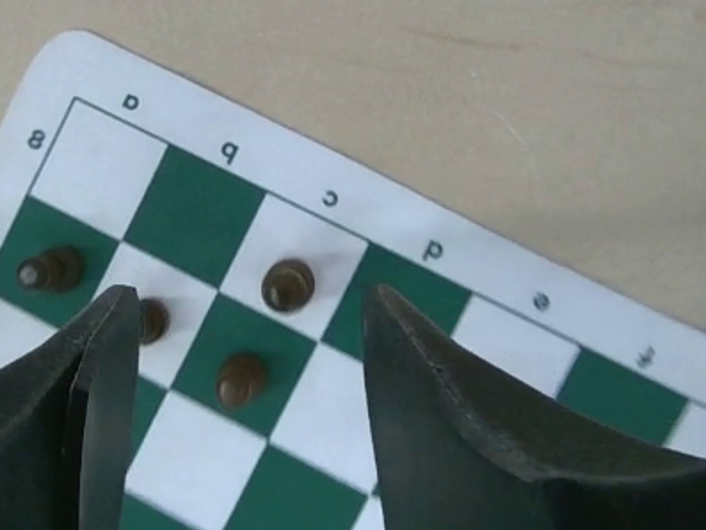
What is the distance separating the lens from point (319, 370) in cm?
25.6

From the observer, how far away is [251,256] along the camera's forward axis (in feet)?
0.834

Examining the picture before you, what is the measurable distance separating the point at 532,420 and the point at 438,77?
18.5 centimetres

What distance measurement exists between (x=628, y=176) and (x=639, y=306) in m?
0.041

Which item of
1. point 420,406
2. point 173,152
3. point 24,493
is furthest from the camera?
point 173,152

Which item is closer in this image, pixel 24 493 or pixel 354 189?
pixel 24 493

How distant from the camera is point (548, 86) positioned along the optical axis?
25.5 centimetres

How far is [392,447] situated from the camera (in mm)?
116

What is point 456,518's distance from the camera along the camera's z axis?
0.081 meters

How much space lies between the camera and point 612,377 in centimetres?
25.7

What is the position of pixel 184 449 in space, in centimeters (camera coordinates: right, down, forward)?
(-5.7, 6.1, 25.5)

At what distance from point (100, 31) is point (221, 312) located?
10.4 centimetres

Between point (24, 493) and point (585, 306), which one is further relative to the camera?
point (585, 306)

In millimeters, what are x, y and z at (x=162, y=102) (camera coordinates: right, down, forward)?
(-64, -55, 252)

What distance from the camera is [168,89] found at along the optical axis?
0.828 ft

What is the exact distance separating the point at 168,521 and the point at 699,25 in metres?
0.236

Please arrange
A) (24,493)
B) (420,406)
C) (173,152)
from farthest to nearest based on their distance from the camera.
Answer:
(173,152)
(420,406)
(24,493)

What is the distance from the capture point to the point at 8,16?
0.251 meters

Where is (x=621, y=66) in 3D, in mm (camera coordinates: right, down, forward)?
(85, -64, 256)

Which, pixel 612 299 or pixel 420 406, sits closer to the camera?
pixel 420 406

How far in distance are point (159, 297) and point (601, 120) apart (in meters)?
0.155

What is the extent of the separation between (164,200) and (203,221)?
15 mm

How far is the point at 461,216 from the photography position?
25.5 cm
